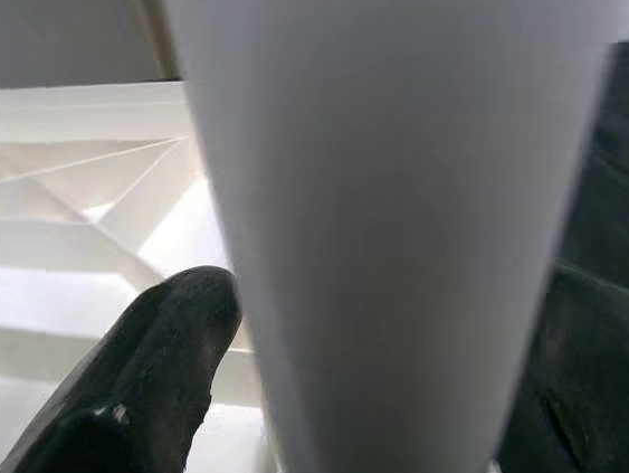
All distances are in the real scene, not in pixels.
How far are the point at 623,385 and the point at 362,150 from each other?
0.049 metres

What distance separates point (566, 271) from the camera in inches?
2.94

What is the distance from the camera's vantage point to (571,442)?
0.068 metres

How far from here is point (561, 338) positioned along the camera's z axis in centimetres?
7.0

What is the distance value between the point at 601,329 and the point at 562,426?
18 mm

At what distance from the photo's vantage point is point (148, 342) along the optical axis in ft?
0.216

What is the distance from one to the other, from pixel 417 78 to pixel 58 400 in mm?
60

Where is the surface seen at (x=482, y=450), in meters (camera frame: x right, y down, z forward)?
(0.025, 0.032, 0.067)

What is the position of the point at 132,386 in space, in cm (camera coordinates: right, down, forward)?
(-2.4, 2.0, 6.0)

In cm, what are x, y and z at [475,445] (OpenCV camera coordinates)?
(2.4, 3.1, 6.7)

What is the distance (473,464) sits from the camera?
0.067 m

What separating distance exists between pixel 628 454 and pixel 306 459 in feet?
0.148

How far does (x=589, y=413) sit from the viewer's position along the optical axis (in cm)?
6.6

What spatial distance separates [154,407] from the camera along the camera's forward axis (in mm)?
61

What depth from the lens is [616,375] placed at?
2.46 inches

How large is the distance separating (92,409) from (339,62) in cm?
5.1

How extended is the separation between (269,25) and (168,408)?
0.173 feet

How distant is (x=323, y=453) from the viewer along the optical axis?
66 millimetres
